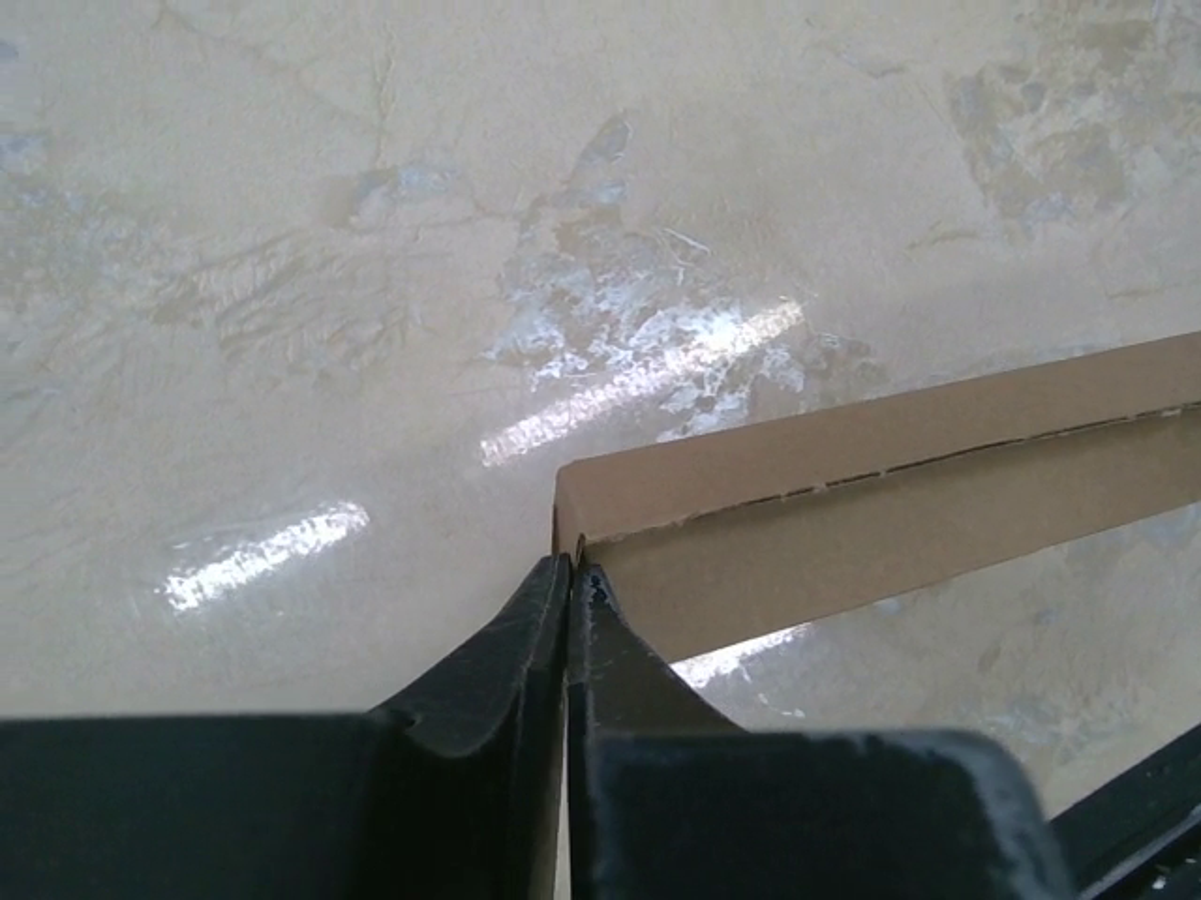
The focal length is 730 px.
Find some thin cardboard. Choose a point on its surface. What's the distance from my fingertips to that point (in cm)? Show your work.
Where the fingertips would meet: pixel (572, 576), depth ≈ 14.8 cm
Thin cardboard: pixel (744, 533), depth ≈ 16.0 cm
Forward = object depth - fingertip depth = 16.0 - 14.8 = 1.2 cm
Right of the fingertips ≈ 3.7 cm
Down from the fingertips ≈ -0.7 cm
Straight-line distance = sqrt(forward^2 + right^2 + down^2) = sqrt(1.2^2 + 3.7^2 + (-0.7)^2) = 4.0 cm
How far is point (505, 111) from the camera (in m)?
0.298
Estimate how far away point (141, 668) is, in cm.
25.8
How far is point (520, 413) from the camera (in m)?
0.285
